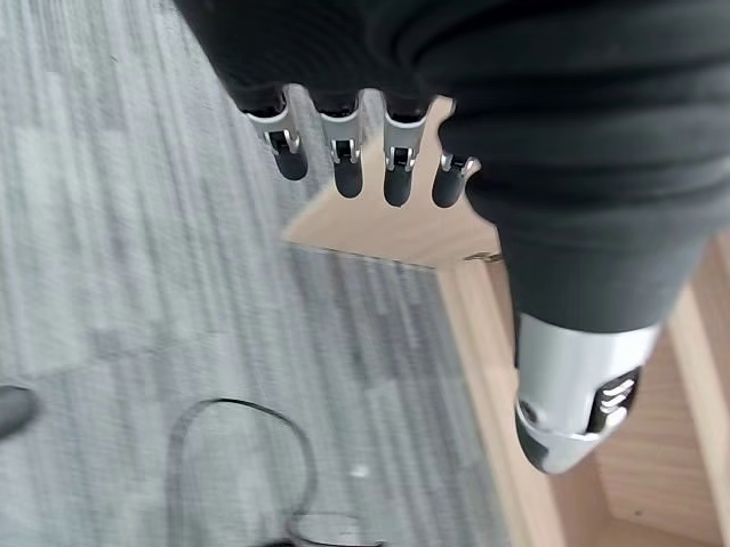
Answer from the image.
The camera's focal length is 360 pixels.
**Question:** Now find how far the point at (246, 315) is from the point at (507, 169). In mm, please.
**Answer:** 613 mm.

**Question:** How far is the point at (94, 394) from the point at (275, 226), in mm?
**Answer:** 380 mm.

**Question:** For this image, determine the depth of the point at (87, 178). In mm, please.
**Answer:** 553 mm.

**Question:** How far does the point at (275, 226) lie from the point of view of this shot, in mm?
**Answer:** 691 mm.

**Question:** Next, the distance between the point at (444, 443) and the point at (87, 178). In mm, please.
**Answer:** 823 mm.

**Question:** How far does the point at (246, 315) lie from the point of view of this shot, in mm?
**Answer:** 624 mm.

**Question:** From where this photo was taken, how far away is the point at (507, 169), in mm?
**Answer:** 64 mm.

